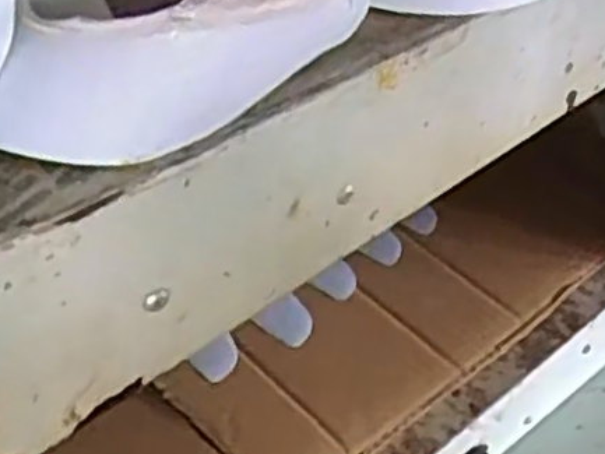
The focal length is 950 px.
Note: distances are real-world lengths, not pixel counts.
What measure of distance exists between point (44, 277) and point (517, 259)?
0.45 metres

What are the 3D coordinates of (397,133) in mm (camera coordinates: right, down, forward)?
(35, -34, 349)

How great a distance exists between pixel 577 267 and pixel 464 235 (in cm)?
8.4

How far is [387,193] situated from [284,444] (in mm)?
239

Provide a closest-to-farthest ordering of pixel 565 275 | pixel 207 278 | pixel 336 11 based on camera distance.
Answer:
pixel 336 11 < pixel 207 278 < pixel 565 275

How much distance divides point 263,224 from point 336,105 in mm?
47

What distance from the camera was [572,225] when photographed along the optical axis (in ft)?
2.18

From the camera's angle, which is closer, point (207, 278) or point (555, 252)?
point (207, 278)

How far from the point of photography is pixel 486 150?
40.0cm

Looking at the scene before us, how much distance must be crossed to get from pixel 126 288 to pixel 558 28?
8.15 inches

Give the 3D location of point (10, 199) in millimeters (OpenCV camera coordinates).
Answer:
(-79, -8, 270)

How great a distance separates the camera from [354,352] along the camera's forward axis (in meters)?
0.61

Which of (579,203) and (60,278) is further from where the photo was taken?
(579,203)

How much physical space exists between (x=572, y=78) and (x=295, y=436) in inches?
10.43

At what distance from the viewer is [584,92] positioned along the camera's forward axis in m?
0.44

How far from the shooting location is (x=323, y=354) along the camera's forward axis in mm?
606

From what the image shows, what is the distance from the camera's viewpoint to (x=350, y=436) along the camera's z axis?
569mm

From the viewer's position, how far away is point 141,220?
284mm

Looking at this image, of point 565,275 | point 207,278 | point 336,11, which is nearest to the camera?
point 336,11

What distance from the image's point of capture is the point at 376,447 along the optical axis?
557 mm

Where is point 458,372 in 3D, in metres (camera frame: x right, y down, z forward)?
(0.098, 0.091, 0.593)

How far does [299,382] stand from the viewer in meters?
0.59

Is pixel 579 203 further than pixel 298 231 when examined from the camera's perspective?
Yes
